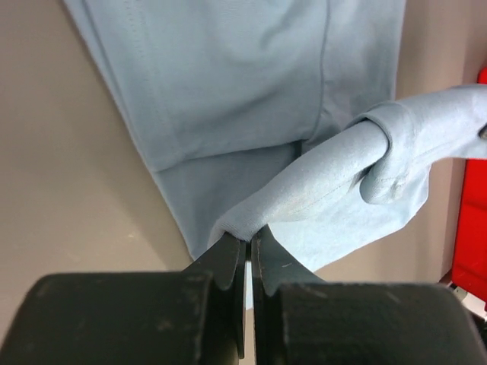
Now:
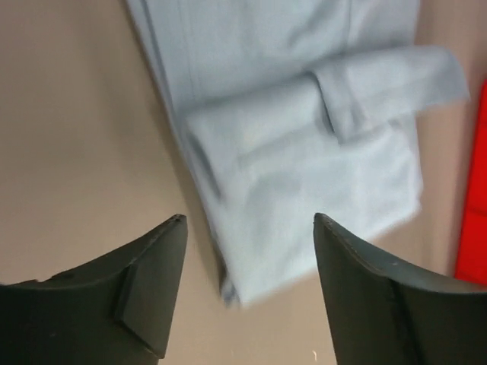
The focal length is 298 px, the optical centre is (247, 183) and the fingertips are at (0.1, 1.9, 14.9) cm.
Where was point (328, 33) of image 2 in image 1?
[306, 30]
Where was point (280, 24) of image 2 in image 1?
[250, 26]
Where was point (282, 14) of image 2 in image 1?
[252, 15]
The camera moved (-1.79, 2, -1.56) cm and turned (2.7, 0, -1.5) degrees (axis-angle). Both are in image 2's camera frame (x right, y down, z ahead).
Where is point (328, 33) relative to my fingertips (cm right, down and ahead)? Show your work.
Same point in image 1: (306, 30)
Lens distortion: small
Without the rotation = (306, 30) rotated by (-2.7, 0, 1.5) degrees = (308, 49)
Disparity in x = 308 - 328 = -20 px
Pixels from centre = 308 - 247 = 61 px
Depth = (focal length · move right - pixels from centre · move ahead) / disparity = (298 · (-1.79) - 61 · (-1.56)) / (-20) = (-533.42 - (-95.16)) / (-20) = -438.26 / (-20) = 21.9 cm
Right of the camera = (x - centre x) · depth / focal length = (328 - 247) · 21.9 / 298 = 6.0 cm
Down from the camera = (y - centre y) · depth / focal length = (33 - 183) · 21.9 / 298 = -11.0 cm
Offset = (right, down, depth) - fingertips = (6.0, -11.0, 21.9) - (0.1, 1.9, 14.9) = (5.9, -12.9, 7.0) cm
Between the fingers? no
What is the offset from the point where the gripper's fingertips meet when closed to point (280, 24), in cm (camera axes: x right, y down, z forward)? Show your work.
Same point in image 1: (250, 26)
Lens distortion: small
Without the rotation = (250, 26) rotated by (-2.7, 0, 1.5) degrees = (254, 44)
Disparity in x = 254 - 280 = -26 px
Pixels from centre = 254 - 247 = 7 px
Depth = (focal length · move right - pixels from centre · move ahead) / disparity = (298 · (-1.79) - 7 · (-1.56)) / (-26) = (-533.42 - (-10.92)) / (-26) = -522.5 / (-26) = 20.1 cm
Right of the camera = (x - centre x) · depth / focal length = (280 - 247) · 20.1 / 298 = 2.2 cm
Down from the camera = (y - centre y) · depth / focal length = (24 - 183) · 20.1 / 298 = -10.7 cm
Offset = (right, down, depth) - fingertips = (2.2, -10.7, 20.1) - (0.1, 1.9, 14.9) = (2.1, -12.6, 5.2) cm
Between the fingers? no
